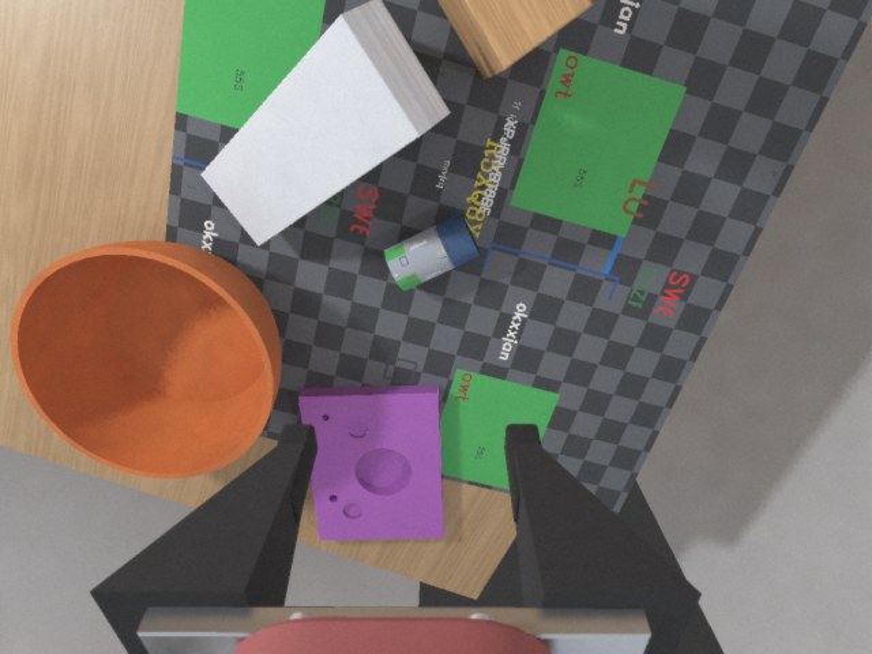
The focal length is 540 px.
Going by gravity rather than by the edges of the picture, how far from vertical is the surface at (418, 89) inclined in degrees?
approximately 38°

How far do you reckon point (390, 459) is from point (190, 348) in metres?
approximately 0.19 m

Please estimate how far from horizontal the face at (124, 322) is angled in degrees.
approximately 0°

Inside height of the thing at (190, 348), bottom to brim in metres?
approximately 0.07 m

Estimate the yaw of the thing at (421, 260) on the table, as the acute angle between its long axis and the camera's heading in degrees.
approximately 62°

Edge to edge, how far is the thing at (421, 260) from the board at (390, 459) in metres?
approximately 0.09 m

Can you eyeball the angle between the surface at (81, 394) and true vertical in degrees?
approximately 12°

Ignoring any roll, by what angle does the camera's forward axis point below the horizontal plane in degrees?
approximately 67°

